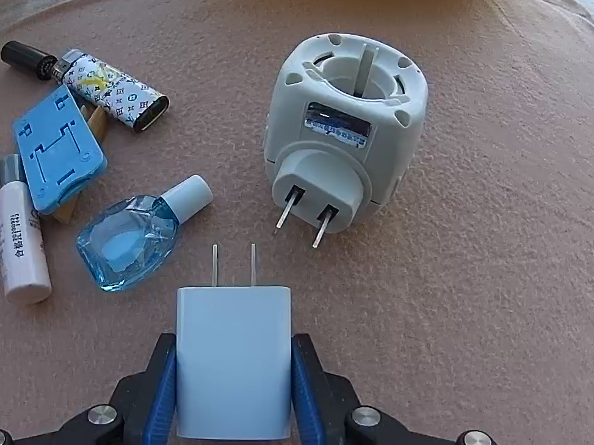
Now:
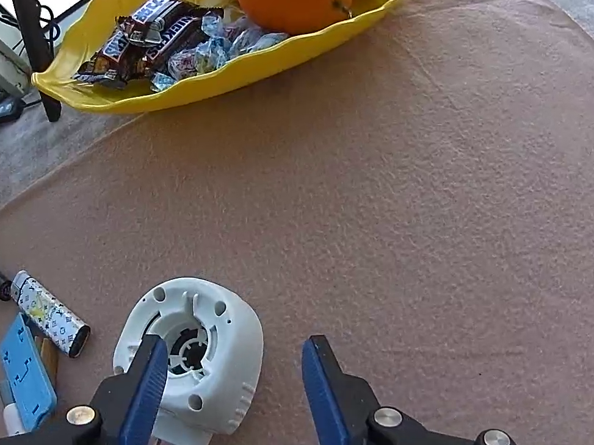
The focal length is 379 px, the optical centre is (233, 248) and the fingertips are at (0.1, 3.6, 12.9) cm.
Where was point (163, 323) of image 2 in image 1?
[334, 66]
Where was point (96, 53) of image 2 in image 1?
out of view
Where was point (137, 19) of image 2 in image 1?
out of view
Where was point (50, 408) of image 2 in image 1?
[94, 178]
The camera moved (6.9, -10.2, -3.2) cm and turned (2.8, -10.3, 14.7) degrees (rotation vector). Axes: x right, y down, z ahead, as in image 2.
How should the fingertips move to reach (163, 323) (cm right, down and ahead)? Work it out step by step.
Same point in image 1: (334, 66)
Lens distortion: too large to triangulate
Estimated depth ~ 15.0 cm
Right of the camera = (x - centre x) * depth / focal length = (163 - 233) * 15.0 / 379 = -2.8 cm
Down from the camera = (y - centre y) * depth / focal length = (323 - 248) * 15.0 / 379 = 3.0 cm
From the fingertips = (right, down, depth) - fingertips = (-2.8, 3.0, 15.0) - (0.1, 3.6, 12.9) = (-2.9, -0.6, 2.1) cm
If I closed now, would that point be between the fingertips? no
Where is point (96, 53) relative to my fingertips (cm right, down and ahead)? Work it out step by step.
Same point in image 1: out of view, so can't triangulate
Estimated depth ~ 24.2 cm
Right of the camera ~ -10.2 cm
Down from the camera ~ -14.6 cm
From the fingertips = (right, down, depth) - fingertips = (-10.2, -14.6, 24.2) - (0.1, 3.6, 12.9) = (-10.3, -18.2, 11.3) cm
If I closed now, would that point be between the fingertips? no
